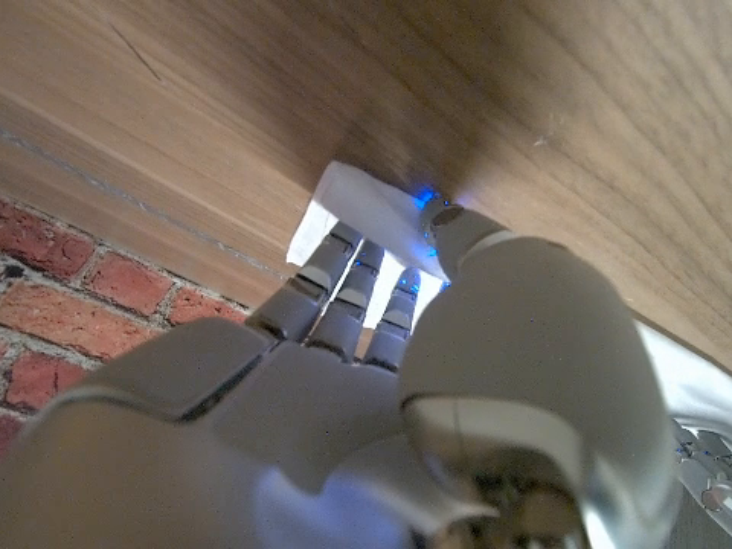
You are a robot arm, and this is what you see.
Q1. Depth of the point at [208, 84] from the viewer? Roughly is fine.
A1. Approximately 127 mm.

Q2. Depth of the point at [664, 46] from the viewer? Roughly is fine.
A2. Approximately 60 mm.

Q3. Depth of the point at [601, 142] from the viewer? Roughly is fine.
A3. Approximately 81 mm.

Q4. Depth of the point at [226, 110] from the viewer? Roughly is fine.
A4. Approximately 134 mm.

Q5. Depth of the point at [52, 77] from the viewer? Roughly is fine.
A5. Approximately 165 mm.

Q6. Depth of the point at [182, 304] from the viewer? Roughly is fine.
A6. Approximately 546 mm.

Q7. Distance from the point at [125, 168] to the point at [601, 142]? Roughly is fine.
A7. Approximately 240 mm.

Q8. the point at [125, 168] further than 400 mm from cam
True or false?
A8. False.

